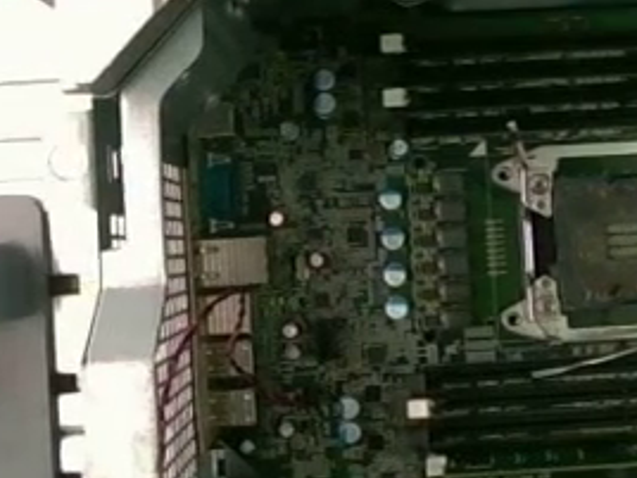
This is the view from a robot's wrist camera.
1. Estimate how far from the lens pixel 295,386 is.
Roughly 36.2 centimeters
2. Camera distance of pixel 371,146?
Roughly 36.2 centimeters
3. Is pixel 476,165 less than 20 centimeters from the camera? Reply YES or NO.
NO
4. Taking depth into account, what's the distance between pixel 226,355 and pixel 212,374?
Roughly 0.9 centimeters
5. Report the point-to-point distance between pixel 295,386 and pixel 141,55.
Roughly 17.0 centimeters
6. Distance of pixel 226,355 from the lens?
Roughly 35.0 centimeters
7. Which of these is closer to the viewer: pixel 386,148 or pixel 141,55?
Pixel 141,55
